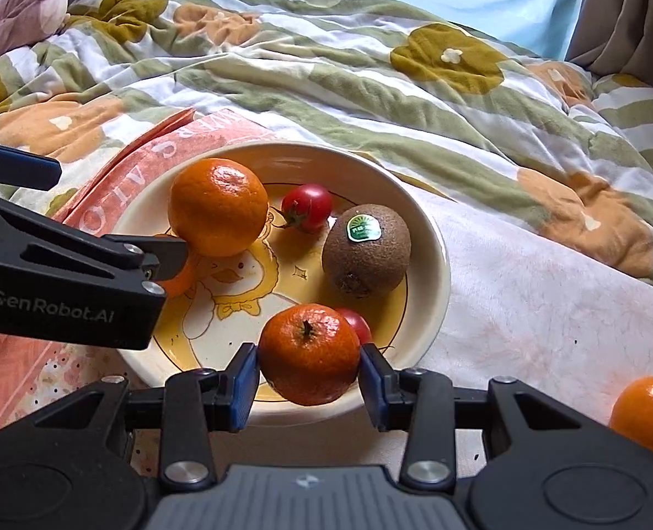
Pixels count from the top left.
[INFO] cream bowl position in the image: (432, 248)
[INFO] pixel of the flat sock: Can't see any flat sock.
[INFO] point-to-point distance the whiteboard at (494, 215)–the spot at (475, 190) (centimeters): Not in frame.
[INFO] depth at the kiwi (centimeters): 22
